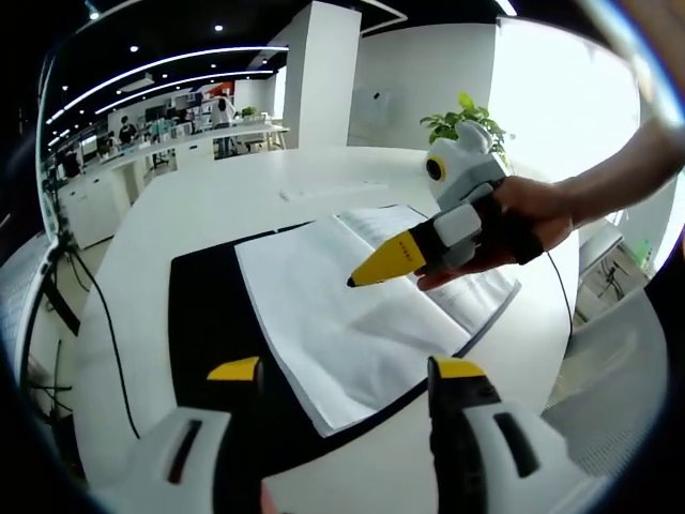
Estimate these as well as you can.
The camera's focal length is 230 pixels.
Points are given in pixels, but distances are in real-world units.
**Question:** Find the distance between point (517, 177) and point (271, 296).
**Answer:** Looks like 291 mm.

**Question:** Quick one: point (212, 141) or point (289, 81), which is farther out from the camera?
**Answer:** It's point (289, 81).

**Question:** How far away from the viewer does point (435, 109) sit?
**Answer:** Somewhere near 2197 mm.

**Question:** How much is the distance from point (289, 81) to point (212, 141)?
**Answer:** ~1402 mm

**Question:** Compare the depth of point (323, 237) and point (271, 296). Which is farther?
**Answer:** That would be point (323, 237).

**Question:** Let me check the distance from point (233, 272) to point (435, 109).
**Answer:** Close to 2935 mm.

